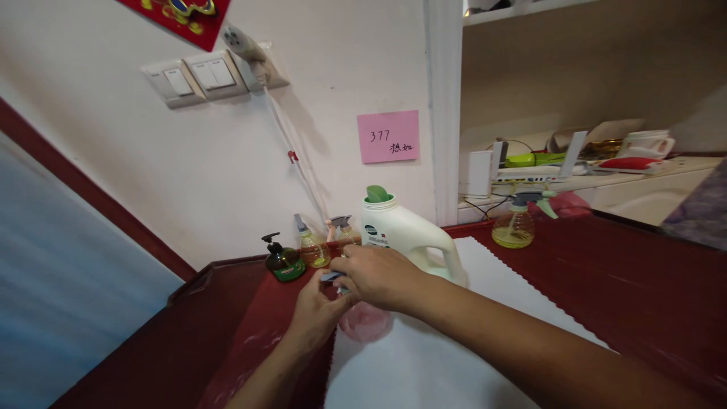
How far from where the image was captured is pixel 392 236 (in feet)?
0.965

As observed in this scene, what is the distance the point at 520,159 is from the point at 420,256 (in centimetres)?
77.9

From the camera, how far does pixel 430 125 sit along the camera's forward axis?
403mm

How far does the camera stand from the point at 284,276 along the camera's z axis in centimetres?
44.9

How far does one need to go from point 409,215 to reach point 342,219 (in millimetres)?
215

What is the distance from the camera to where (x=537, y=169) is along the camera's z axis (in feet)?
1.973

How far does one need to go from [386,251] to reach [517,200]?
36.0 centimetres

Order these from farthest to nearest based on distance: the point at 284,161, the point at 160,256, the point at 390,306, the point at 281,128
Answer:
the point at 160,256
the point at 284,161
the point at 281,128
the point at 390,306

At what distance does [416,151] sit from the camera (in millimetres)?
431

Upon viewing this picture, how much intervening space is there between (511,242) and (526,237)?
39 millimetres

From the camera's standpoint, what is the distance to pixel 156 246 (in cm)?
56.9

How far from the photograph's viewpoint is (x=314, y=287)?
258mm

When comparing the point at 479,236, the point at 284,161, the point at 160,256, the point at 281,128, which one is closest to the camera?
the point at 281,128

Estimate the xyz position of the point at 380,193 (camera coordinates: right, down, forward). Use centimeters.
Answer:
(3.9, -2.3, 30.1)

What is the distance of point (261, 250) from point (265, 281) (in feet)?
0.463

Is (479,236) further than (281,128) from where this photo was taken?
Yes

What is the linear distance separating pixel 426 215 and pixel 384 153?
0.878 ft

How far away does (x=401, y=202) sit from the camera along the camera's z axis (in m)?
0.505

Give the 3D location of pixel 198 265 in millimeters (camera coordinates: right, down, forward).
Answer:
(-555, 283, 623)

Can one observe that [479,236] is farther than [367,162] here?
Yes

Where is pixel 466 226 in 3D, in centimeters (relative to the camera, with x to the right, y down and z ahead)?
(32.5, 8.8, 53.1)

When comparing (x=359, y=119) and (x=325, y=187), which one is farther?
(x=325, y=187)

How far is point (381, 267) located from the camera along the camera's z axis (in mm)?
192
